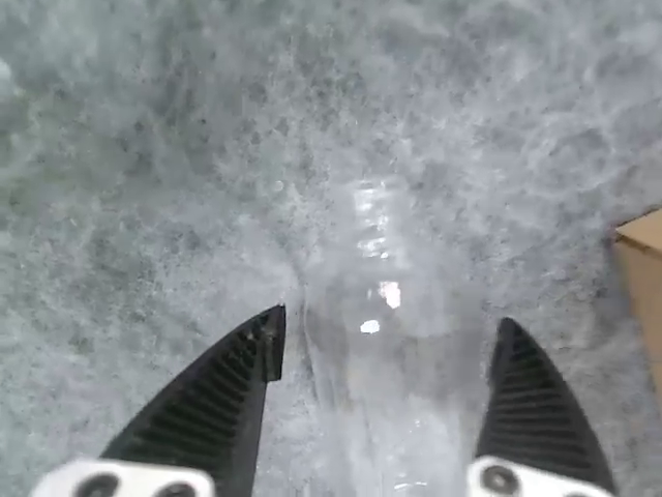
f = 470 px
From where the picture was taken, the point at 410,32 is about 11.2 centimetres away.
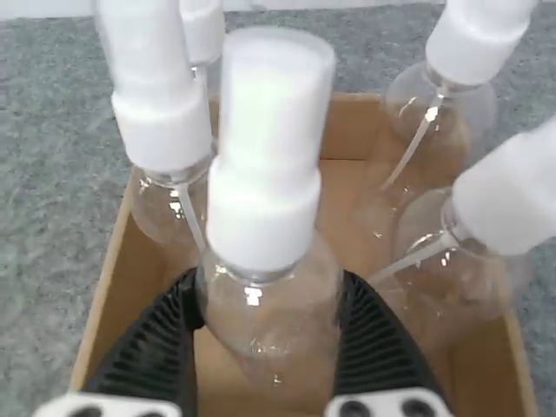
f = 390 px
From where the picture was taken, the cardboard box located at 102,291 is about 14.7 centimetres away.
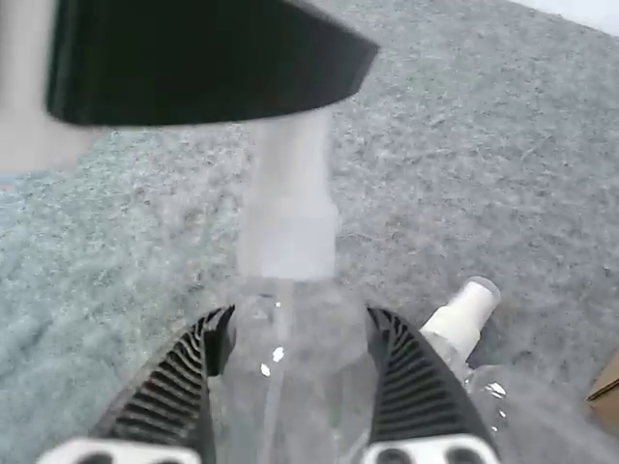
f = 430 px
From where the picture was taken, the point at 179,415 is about 8.4 centimetres away.
